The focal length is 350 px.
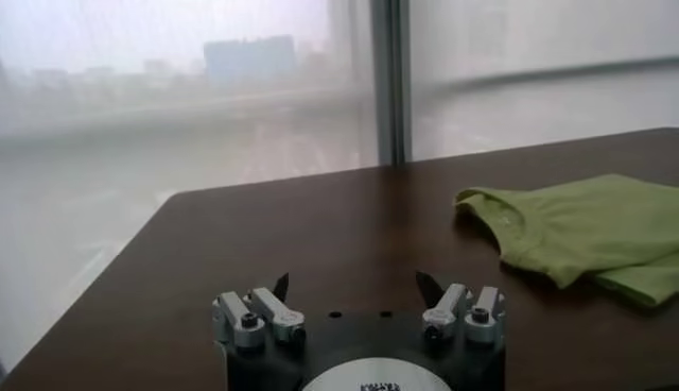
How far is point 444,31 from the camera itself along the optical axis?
85.6cm

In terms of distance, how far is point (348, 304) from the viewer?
1.235ft

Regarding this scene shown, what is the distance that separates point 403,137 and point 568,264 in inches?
23.66

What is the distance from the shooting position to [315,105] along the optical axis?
0.869 meters

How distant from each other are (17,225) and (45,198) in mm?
103

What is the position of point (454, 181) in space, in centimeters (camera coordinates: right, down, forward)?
(21.3, -3.0, 65.6)

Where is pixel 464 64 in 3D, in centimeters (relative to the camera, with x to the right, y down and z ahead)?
(31.6, -33.9, 89.1)

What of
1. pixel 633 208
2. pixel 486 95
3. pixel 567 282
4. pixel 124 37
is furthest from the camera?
pixel 486 95

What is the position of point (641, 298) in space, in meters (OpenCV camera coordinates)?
(0.295, 0.099, 0.339)

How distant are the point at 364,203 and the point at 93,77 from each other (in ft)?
2.174

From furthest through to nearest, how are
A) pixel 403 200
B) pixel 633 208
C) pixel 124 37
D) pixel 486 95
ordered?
pixel 486 95, pixel 124 37, pixel 403 200, pixel 633 208

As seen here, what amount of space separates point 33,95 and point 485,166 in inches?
38.48

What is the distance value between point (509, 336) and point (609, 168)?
1.674ft

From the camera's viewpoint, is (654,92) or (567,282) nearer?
(567,282)

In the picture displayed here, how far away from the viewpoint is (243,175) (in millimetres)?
896

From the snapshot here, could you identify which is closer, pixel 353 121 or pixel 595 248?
pixel 595 248

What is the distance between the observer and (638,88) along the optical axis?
3.227ft

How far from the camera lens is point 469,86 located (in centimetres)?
91.5

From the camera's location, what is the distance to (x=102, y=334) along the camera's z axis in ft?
1.197

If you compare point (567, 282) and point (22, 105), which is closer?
point (567, 282)

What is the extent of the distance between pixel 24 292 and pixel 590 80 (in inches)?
63.82

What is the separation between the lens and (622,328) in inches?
12.36

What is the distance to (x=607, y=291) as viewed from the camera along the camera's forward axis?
1.176 ft
